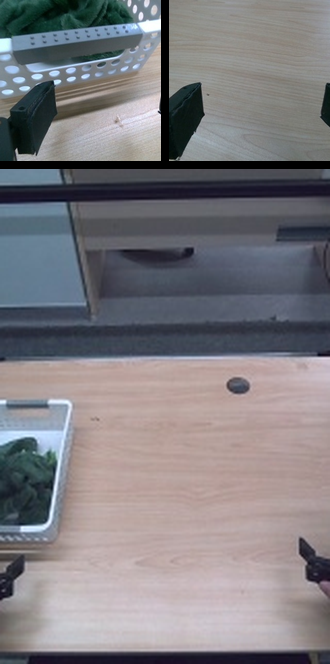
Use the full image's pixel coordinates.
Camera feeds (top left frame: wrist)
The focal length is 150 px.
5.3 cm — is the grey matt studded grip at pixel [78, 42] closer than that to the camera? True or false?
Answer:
false
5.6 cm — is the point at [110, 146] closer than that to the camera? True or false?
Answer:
false
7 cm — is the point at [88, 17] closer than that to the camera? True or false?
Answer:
false
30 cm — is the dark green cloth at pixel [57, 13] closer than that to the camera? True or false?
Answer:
true
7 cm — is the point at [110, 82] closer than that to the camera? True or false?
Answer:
false
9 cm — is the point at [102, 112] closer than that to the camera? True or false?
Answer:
false
